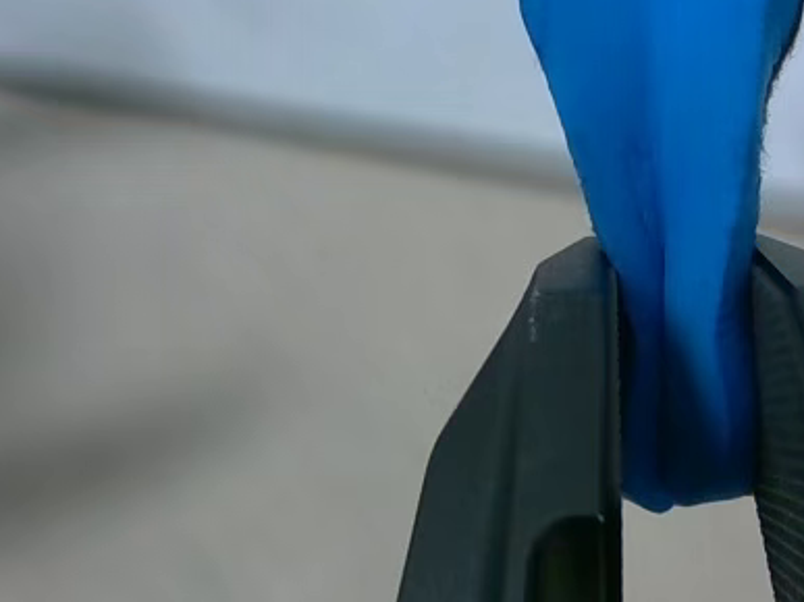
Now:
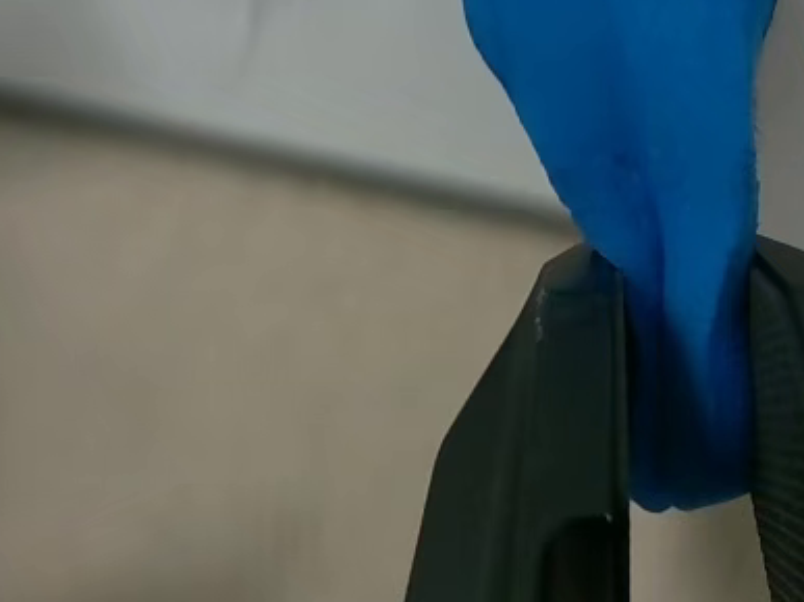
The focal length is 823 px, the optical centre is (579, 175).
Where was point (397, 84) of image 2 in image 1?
[340, 62]
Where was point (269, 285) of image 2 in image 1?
[256, 206]
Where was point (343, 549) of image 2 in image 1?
[302, 369]
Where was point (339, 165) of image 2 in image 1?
[306, 125]
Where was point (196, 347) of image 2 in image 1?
[206, 247]
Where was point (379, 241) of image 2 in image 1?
[333, 176]
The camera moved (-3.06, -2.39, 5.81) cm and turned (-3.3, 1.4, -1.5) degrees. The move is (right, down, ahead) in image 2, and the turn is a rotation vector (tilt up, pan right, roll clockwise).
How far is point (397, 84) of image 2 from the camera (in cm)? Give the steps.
Match in image 1: (340, 62)
Lens distortion: small
With the camera's turn undone = (340, 62) rotated by (3.3, -1.4, 1.5) degrees = (319, 6)
Disparity in x = 319 - 397 = -78 px
Pixels from centre = 319 - 579 = -260 px
Depth = (focal length × move right - pixels from centre × move ahead) / disparity = (823 × (-3.06) - (-260) × 5.81) / (-78) = (-2518.38 - (-1510.6)) / (-78) = -1007.78 / (-78) = 12.9 cm
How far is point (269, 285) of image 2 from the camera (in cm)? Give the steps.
Match in image 1: (256, 206)
Lens distortion: small
With the camera's turn undone = (256, 206) rotated by (3.3, -1.4, 1.5) degrees = (233, 150)
Disparity in y = 150 - 285 = -135 px
Pixels from centre = 150 - 175 = -25 px
Depth = (focal length × move down - pixels from centre × move ahead) / disparity = (823 × (-2.39) - (-25) × 5.81) / (-135) = (-1966.97 - (-145.25)) / (-135) = -1821.72 / (-135) = 13.5 cm
